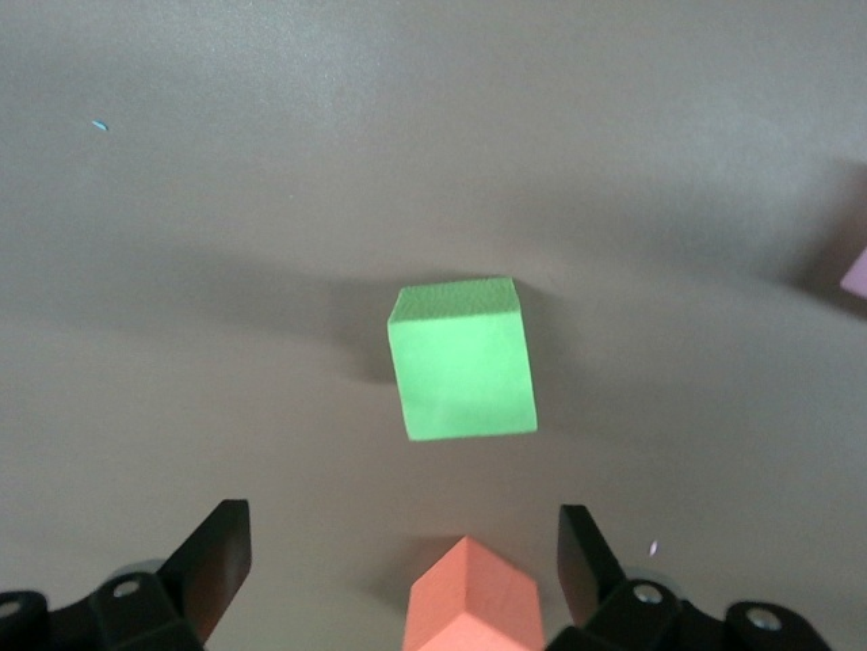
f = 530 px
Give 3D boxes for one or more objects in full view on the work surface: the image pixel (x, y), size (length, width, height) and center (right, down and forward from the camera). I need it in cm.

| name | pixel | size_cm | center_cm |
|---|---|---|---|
| green foam block | [461, 361] | [6.1, 5.9, 6.1] | [1.6, 1.2, 26.1] |

